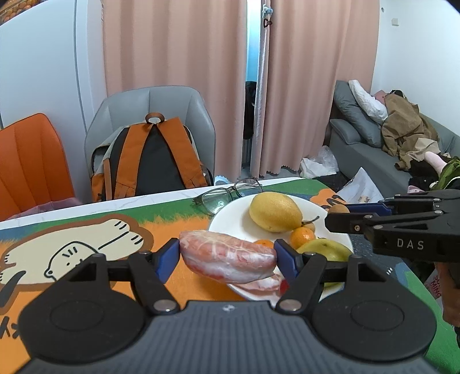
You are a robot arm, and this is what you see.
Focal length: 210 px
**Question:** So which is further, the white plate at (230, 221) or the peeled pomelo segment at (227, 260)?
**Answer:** I'd go with the white plate.

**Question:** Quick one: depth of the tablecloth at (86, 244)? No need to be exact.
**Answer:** The depth is 29 cm.

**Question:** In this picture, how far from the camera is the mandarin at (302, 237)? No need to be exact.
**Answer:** 28 cm or so.

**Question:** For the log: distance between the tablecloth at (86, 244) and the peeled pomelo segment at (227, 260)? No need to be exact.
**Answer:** Around 29 cm, point to point.

